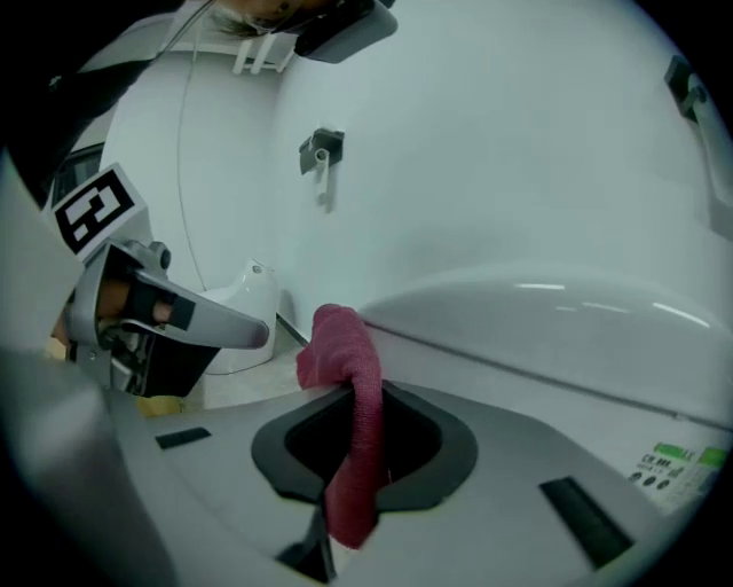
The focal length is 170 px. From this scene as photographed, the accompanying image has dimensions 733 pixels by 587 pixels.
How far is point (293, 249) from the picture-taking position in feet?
3.203

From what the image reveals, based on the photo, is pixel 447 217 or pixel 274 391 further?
pixel 274 391

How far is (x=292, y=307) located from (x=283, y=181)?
2.860 feet

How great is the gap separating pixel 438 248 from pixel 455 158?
206 mm

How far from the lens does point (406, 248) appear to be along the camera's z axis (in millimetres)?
439

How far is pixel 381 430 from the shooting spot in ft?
0.277

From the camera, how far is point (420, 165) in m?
0.354

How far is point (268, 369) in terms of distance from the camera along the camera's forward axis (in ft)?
2.934

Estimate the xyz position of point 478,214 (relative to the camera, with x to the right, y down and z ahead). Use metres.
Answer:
(0.222, -0.159, 0.295)

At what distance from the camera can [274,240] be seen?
1242 mm

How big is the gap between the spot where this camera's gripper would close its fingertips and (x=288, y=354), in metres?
1.125

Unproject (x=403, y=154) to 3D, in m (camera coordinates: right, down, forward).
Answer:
(0.095, -0.367, 0.376)

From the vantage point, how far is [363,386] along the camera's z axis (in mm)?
88

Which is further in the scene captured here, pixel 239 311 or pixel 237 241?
pixel 237 241

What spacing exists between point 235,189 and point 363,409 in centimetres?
176.5

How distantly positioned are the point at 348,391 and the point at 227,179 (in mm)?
1796

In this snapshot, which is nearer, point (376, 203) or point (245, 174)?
point (376, 203)

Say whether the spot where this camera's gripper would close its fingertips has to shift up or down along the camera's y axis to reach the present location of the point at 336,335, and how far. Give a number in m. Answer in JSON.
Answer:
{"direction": "up", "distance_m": 0.027}

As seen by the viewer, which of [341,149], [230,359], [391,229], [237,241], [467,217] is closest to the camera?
[467,217]

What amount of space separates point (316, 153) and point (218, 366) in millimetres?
1158

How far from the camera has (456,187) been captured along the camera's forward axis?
312mm

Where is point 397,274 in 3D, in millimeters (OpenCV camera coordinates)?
(85, -55, 475)

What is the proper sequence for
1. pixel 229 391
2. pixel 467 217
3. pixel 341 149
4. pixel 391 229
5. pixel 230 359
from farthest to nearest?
pixel 230 359 → pixel 229 391 → pixel 341 149 → pixel 391 229 → pixel 467 217

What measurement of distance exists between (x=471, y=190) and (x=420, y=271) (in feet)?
0.705

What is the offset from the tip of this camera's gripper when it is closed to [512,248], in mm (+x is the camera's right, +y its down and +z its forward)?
(277, -139, 155)

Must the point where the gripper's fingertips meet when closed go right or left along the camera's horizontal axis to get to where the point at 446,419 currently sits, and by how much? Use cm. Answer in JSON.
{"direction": "right", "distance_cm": 3.9}

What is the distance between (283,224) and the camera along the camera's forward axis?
41.23 inches
